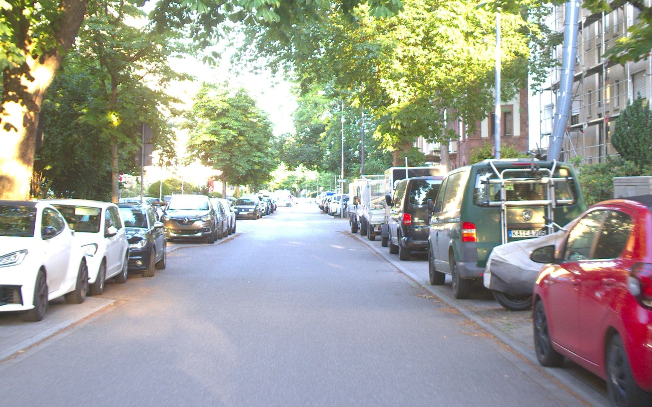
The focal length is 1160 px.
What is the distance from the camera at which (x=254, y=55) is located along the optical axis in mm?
40428

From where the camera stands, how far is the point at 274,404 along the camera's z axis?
8.20 meters

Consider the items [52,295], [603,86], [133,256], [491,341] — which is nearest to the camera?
[491,341]

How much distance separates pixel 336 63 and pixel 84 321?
26.2 metres

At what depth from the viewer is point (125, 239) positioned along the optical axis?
19.5 meters

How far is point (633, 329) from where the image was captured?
730 centimetres

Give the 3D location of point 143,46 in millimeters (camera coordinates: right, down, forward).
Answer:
(-4916, -4138, 31726)

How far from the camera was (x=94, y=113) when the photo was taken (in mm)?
33009

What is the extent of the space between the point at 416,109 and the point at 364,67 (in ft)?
7.78

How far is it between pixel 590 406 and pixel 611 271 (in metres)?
1.03

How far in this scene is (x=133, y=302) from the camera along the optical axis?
670 inches

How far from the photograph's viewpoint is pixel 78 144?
3646cm

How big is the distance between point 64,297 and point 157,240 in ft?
24.5

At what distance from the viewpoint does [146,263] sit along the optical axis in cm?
2210

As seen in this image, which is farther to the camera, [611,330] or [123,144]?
[123,144]

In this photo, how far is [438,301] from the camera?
1676 cm

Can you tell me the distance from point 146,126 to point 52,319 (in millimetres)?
21699

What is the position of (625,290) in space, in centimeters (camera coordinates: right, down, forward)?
(196, 59, 758)

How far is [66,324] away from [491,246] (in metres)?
5.88

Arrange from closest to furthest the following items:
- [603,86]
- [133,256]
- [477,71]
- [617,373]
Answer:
[617,373] → [133,256] → [477,71] → [603,86]

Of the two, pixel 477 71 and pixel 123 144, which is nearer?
pixel 123 144

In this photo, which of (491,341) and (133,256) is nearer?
(491,341)

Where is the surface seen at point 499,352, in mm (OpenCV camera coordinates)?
(1676, 1458, 11107)
